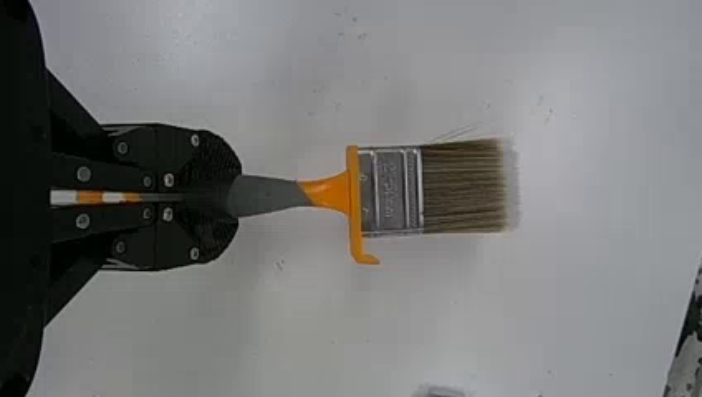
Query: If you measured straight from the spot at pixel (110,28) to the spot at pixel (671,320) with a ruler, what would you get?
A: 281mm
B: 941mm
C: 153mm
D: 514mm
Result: D
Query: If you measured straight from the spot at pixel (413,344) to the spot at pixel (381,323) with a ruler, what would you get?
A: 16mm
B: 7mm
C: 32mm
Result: C
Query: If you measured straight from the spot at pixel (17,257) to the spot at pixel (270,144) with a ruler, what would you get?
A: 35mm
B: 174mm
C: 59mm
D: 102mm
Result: B
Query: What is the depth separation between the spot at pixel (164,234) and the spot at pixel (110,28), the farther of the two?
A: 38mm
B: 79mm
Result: B
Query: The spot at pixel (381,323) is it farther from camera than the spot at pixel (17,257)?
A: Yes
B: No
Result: A
